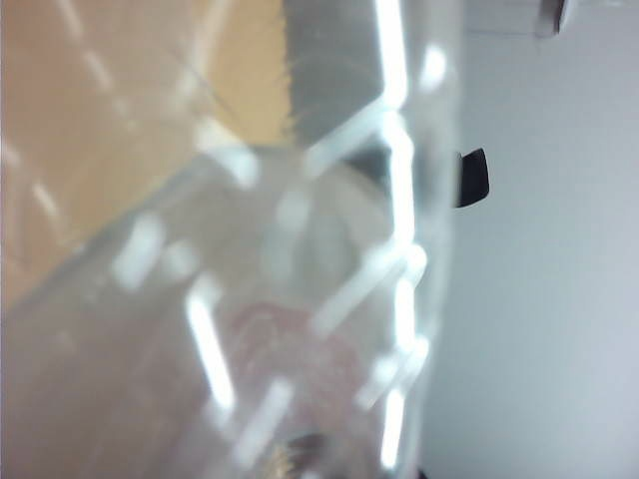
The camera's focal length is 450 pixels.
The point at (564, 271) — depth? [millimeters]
Roughly 1613 millimeters.
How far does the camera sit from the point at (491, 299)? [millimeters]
Its depth is about 1681 millimeters.
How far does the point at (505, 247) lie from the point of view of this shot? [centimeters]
Approximately 165.1 centimeters.
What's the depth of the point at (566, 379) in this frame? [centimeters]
It's about 164.1 centimeters away.
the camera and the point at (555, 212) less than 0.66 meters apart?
No.
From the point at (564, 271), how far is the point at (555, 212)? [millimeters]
That's roughly 215 millimeters.
